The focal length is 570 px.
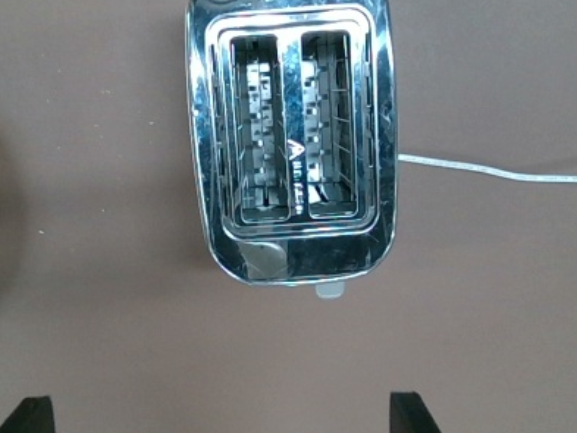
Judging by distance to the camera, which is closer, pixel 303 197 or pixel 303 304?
pixel 303 197

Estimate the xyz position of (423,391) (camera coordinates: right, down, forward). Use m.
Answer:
(0.154, 0.200, 0.663)

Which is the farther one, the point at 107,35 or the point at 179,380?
the point at 179,380

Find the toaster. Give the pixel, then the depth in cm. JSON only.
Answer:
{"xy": [292, 160], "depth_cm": 43.4}

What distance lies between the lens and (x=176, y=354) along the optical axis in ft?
2.103

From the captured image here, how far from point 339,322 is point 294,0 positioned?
0.368 metres

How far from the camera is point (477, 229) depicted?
0.625 metres

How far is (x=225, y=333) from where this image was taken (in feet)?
2.094

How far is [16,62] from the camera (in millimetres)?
567

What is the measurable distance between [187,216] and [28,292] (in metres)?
0.199

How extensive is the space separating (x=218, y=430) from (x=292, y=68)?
44.2 cm

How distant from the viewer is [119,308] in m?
0.627

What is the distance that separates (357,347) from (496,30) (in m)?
0.369

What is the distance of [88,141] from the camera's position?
0.587 m

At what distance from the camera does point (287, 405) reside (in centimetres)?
66.0

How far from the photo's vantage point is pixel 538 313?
2.128ft

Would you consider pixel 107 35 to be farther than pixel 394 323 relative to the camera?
No

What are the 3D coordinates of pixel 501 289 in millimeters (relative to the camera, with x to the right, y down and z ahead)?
(234, 81, 641)
